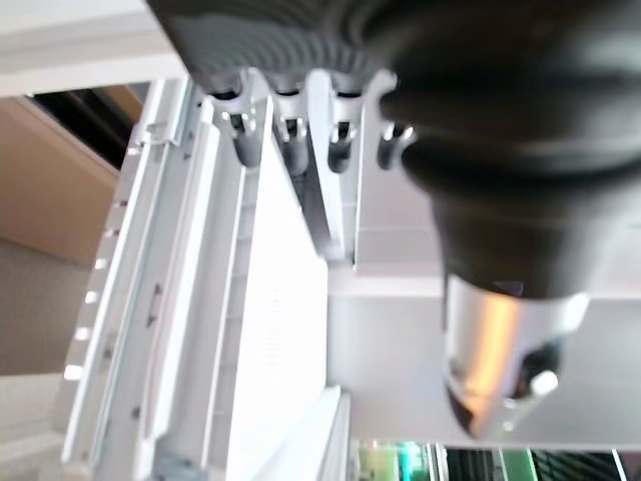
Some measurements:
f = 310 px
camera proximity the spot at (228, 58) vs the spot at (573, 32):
The spot at (573, 32)
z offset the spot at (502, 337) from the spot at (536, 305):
2.0 cm
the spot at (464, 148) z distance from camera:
6.1 cm
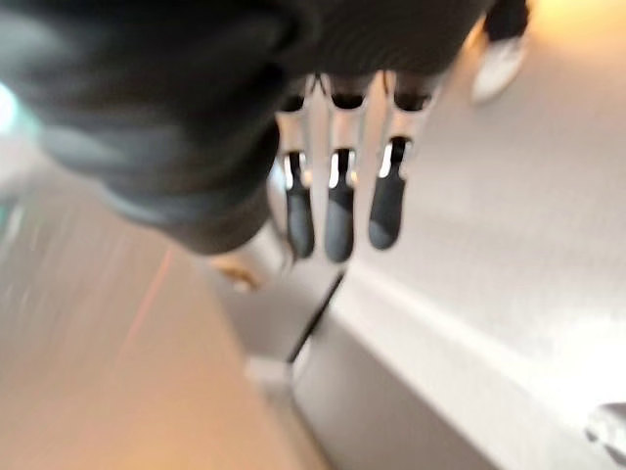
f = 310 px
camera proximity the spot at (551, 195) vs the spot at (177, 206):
The spot at (177, 206)
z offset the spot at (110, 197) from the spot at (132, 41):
3.3 cm
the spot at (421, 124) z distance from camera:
12.7 cm
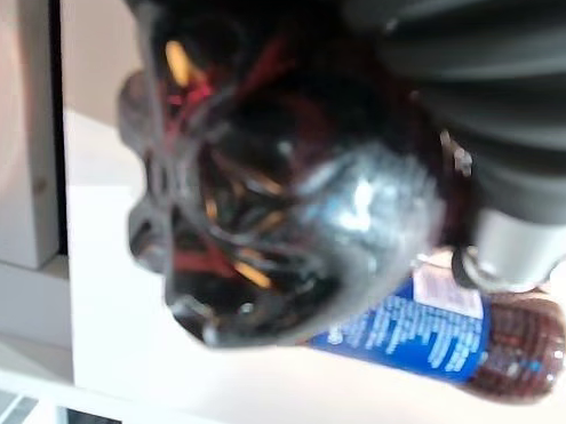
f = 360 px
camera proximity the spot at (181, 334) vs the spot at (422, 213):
The spot at (422, 213)
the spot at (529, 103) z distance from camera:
5.2 cm
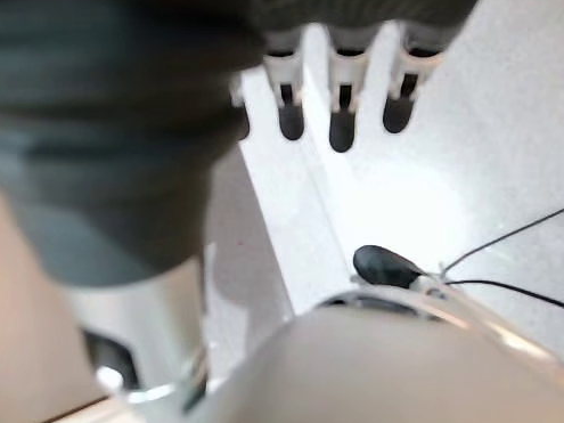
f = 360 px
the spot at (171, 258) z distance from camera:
7.0 cm
